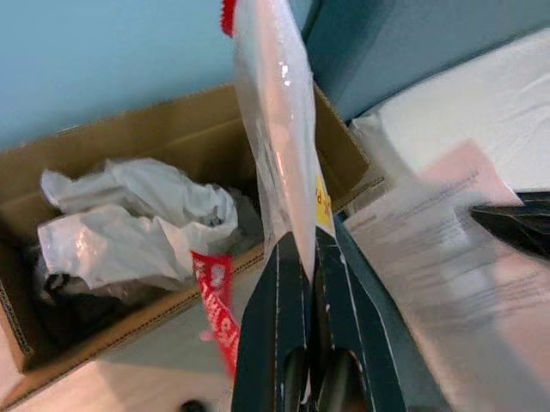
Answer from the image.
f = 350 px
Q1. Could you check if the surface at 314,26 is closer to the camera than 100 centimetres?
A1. Yes

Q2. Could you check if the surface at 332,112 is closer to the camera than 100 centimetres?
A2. Yes

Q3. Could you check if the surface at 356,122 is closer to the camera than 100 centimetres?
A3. Yes

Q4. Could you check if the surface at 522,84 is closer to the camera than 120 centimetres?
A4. Yes

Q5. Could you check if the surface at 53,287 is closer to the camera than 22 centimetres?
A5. No

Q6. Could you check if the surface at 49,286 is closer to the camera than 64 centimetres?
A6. Yes

